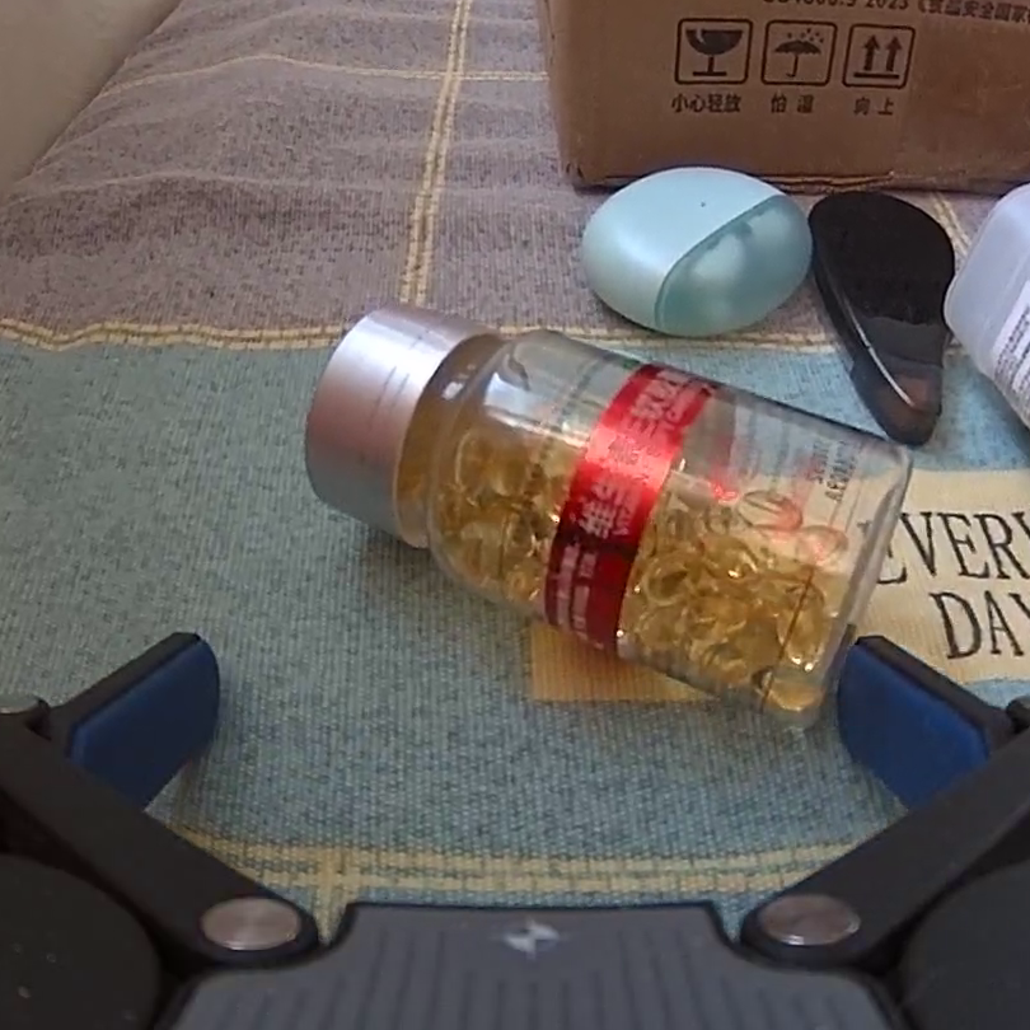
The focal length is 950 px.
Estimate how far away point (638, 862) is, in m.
0.13
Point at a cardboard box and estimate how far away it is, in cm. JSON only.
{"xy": [797, 10], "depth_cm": 22.9}
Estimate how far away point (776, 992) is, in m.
0.05
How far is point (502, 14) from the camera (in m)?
0.37
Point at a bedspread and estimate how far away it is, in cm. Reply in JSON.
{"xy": [70, 476], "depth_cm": 18.7}
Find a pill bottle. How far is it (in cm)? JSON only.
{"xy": [700, 528], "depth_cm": 13.0}
